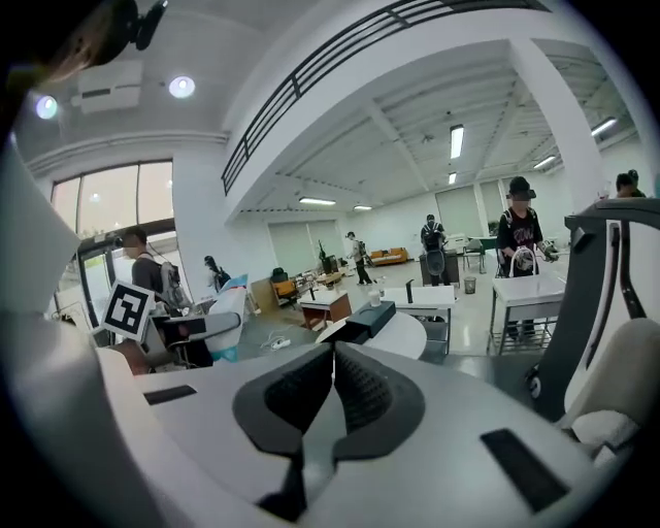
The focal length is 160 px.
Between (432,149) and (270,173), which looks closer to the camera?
(270,173)

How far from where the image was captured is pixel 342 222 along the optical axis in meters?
7.149

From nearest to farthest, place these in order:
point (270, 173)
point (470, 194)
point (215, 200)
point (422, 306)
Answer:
1. point (422, 306)
2. point (270, 173)
3. point (215, 200)
4. point (470, 194)

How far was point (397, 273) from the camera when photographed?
5.402m

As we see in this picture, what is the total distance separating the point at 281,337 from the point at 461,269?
202.71 inches

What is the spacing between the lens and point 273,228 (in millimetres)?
5060

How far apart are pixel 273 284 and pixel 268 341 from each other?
254.1cm

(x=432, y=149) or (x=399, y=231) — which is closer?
(x=432, y=149)

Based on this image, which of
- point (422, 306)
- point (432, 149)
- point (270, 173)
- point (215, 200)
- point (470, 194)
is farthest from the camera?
point (470, 194)

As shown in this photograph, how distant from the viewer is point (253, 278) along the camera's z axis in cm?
433.2

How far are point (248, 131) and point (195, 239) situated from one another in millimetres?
2878

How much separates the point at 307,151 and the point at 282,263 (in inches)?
146.46

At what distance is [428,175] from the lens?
4230 mm

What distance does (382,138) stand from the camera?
2224mm

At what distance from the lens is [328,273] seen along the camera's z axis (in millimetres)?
6397

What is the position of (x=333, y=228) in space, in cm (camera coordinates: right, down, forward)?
(6.8, -186.0, 732.2)

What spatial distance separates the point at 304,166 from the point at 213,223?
2.915 meters

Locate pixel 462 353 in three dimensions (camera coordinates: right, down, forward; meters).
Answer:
(1.589, 1.046, 1.441)

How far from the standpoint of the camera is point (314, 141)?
205.3 cm

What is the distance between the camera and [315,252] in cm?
643.1

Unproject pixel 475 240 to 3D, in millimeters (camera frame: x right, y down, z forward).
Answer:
(4223, -787, 3624)

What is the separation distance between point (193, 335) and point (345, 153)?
3318mm

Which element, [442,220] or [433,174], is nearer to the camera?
[433,174]
